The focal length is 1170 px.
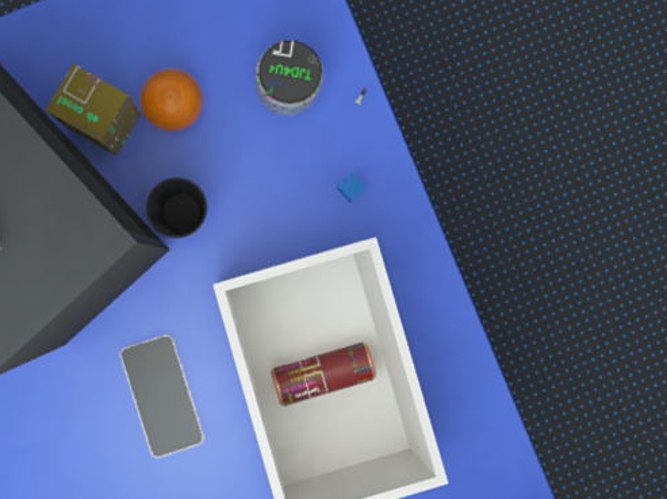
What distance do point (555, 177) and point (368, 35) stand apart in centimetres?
45.8

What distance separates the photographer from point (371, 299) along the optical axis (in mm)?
1537

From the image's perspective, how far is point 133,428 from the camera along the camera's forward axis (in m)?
1.58

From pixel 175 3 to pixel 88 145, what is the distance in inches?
9.03

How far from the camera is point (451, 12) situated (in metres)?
2.29

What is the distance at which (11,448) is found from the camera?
156.3 cm

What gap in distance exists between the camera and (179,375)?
1.57 meters

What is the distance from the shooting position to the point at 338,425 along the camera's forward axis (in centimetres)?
159.5

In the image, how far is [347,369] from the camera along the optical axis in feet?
5.07

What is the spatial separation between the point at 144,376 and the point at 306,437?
0.23 m

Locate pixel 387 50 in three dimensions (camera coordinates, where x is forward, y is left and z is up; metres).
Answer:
(2.279, -0.106, 0.389)

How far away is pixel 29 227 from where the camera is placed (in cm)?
107.1

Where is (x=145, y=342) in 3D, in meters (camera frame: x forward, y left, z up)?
(1.571, 0.254, -0.126)

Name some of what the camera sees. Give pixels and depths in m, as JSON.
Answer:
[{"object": "jar", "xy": [288, 77], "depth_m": 1.488}, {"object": "block", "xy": [351, 187], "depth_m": 1.576}]
